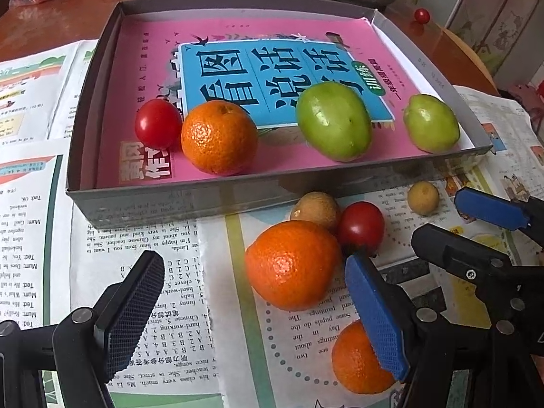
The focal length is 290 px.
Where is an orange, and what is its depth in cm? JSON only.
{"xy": [293, 259], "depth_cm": 11.7}
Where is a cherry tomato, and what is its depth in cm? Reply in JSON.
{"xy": [159, 119], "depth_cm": 15.5}
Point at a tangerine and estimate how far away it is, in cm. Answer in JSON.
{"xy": [357, 368], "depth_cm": 10.1}
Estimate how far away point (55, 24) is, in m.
0.28
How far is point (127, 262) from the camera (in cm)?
14.0
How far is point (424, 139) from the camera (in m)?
0.20
